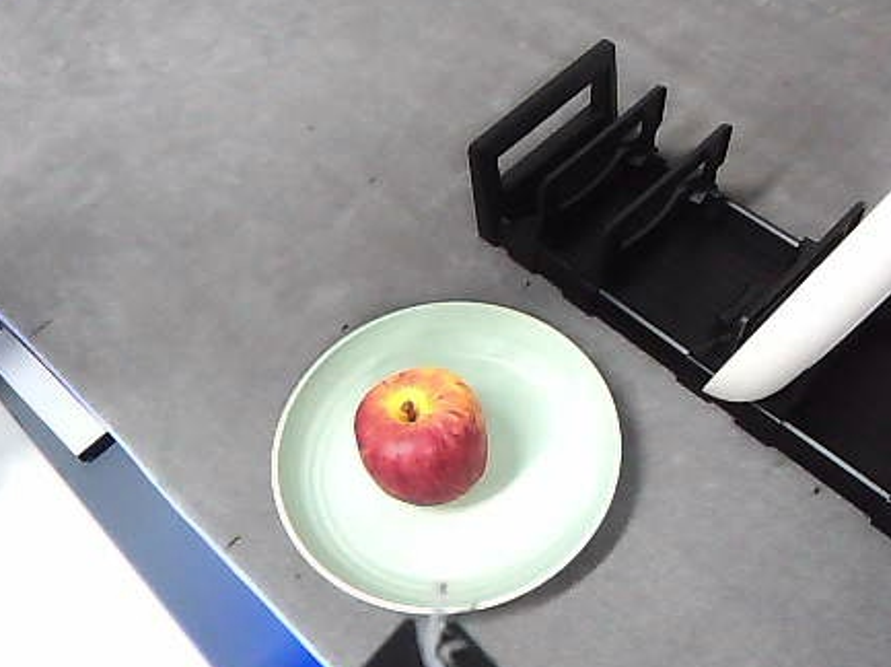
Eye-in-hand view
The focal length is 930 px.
Query: With the pale green plate at (468, 554) in the right hand and the apple at (422, 437) in the left, each pinched across its width, which hand has the larger gap between its fingers, right arm or left arm?
Result: right arm
Query: If you moved each item into the custom-cut foam slot meant for the other, which would drop in easily, the apple at (422, 437) or the pale green plate at (468, 554)?
Result: the apple
